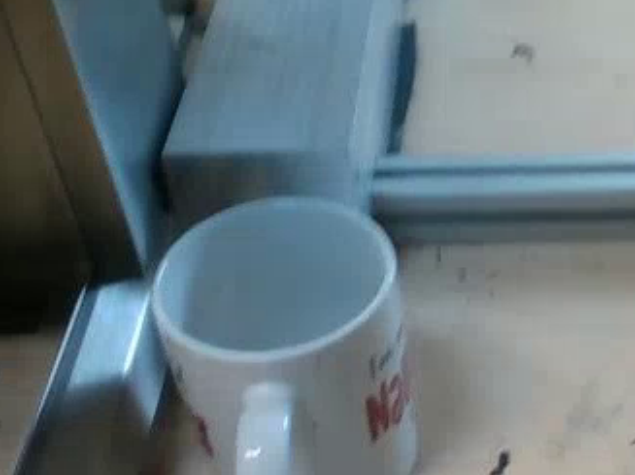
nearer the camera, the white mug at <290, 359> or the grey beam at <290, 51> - the white mug
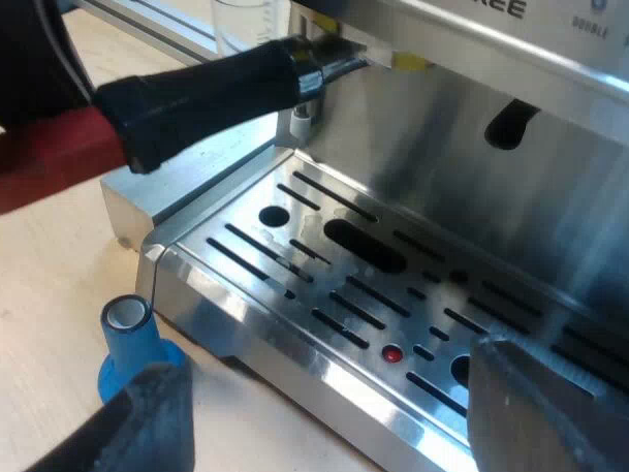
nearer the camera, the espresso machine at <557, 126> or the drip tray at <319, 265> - the espresso machine
